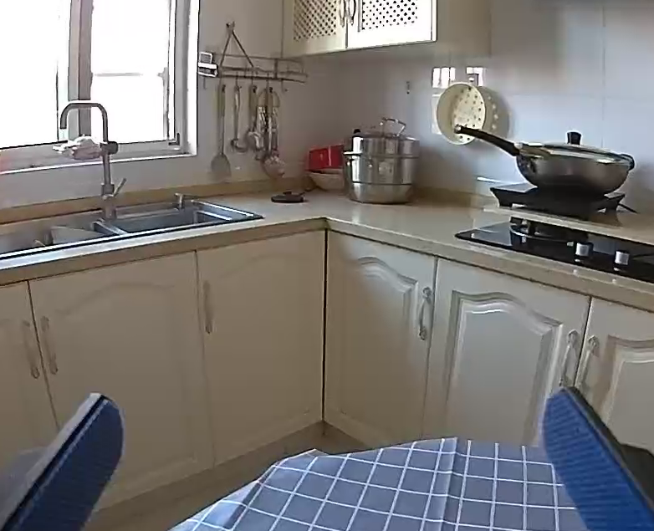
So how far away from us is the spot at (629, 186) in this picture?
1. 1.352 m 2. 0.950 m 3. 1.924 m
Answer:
1.
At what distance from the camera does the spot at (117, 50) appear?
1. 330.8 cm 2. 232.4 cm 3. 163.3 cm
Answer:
3.
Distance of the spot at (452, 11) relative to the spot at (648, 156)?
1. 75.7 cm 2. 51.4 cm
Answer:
1.
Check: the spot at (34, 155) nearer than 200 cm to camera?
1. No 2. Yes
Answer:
2.
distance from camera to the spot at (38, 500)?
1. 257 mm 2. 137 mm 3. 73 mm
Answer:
3.
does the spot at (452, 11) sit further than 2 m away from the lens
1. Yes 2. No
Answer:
2.
